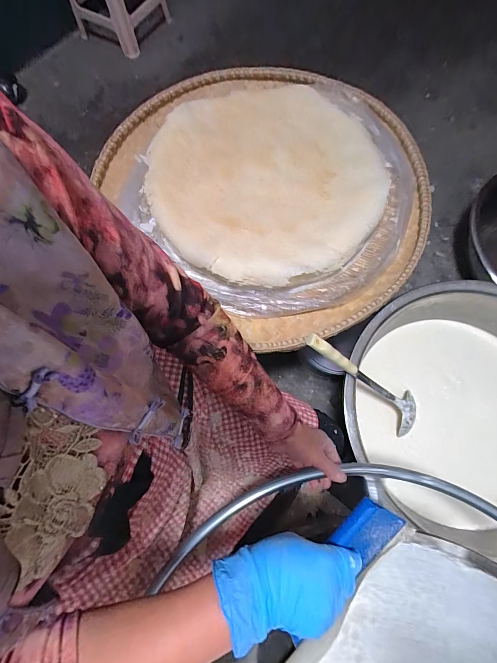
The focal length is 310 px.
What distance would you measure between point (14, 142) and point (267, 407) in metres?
0.349

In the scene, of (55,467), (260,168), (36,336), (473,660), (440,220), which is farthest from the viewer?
(440,220)

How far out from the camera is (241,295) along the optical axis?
0.664m

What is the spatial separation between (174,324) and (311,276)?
36.3 centimetres

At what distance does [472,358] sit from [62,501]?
0.834m

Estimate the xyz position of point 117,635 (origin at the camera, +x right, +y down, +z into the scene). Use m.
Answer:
(-0.104, 0.241, 0.243)

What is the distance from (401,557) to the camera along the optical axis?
385mm

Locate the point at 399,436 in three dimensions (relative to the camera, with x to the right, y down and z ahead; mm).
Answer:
(338, 234, 683)

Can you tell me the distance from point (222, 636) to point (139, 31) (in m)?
2.685

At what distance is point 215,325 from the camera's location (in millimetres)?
375

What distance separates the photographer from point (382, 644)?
1.179ft

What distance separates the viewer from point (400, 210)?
69.1cm

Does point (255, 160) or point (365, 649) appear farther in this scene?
point (255, 160)

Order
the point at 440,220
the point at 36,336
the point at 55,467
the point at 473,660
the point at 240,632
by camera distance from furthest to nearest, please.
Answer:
the point at 440,220
the point at 473,660
the point at 240,632
the point at 55,467
the point at 36,336

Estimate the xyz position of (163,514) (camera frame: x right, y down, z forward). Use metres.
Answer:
(-0.124, 0.269, 0.450)

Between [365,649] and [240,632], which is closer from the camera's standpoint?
[240,632]

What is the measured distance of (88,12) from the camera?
1677 mm

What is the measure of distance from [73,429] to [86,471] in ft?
0.124

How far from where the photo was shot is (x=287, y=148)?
2.382 feet

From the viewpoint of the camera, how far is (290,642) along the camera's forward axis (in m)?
0.356

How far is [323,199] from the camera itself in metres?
0.662

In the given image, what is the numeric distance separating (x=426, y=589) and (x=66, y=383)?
0.474 meters
